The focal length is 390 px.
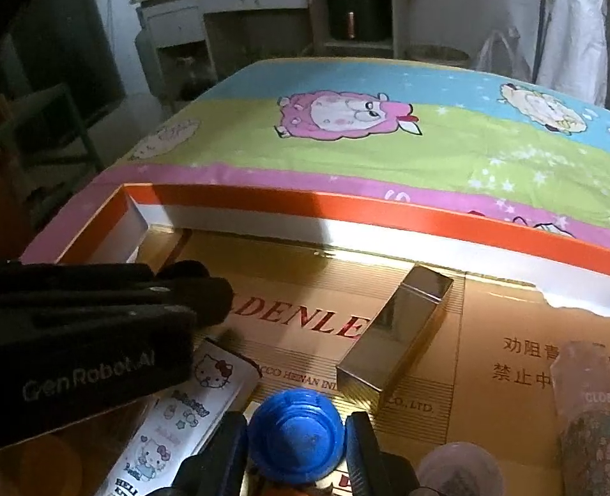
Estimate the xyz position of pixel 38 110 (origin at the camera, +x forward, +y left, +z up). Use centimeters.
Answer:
(114.1, 95.2, 55.2)

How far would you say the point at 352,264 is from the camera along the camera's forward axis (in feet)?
0.600

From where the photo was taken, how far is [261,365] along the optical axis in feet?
0.480

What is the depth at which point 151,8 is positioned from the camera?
5.011ft

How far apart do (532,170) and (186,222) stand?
0.741 feet

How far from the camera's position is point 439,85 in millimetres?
353

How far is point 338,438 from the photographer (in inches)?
4.31

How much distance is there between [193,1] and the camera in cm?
145.4

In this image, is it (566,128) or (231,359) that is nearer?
(231,359)

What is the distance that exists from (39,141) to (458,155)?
2.292 m

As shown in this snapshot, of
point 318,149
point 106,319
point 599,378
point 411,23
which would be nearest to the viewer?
point 106,319

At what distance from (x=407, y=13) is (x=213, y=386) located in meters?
1.822

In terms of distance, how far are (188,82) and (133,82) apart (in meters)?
0.920

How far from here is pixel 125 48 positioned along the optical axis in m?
2.277

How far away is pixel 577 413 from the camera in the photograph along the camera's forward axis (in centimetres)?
10.1

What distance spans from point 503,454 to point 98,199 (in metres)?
0.292

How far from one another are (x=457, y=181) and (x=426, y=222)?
0.275 ft

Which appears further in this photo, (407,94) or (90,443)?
(407,94)

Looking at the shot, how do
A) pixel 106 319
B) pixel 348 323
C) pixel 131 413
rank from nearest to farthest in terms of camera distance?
pixel 106 319
pixel 131 413
pixel 348 323

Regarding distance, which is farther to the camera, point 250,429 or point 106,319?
point 250,429

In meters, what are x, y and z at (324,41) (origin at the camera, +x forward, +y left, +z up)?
(1.507, -0.082, 0.880)

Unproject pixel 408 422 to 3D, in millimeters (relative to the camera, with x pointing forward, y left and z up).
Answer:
(122, -36, -59)

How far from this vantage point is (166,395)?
124 mm
